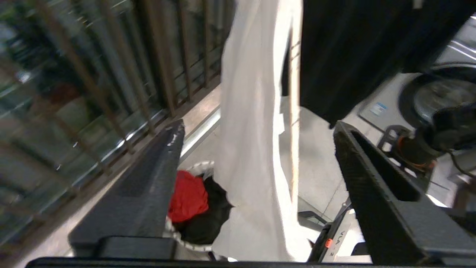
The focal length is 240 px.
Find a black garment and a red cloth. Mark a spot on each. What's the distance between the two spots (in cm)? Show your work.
Black garment: pixel (199, 230), depth ≈ 94.5 cm
Red cloth: pixel (189, 202), depth ≈ 96.5 cm
Offset in the image plane ≈ 11.2 cm
Depth offset = 96.5 - 94.5 = 2.0 cm
Total distance = √(offset in the image plane² + depth offset²) = √(11.2² + 2.0²) = 11.4 cm
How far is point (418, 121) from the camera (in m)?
1.31
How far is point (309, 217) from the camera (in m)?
1.07
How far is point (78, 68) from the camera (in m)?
0.68
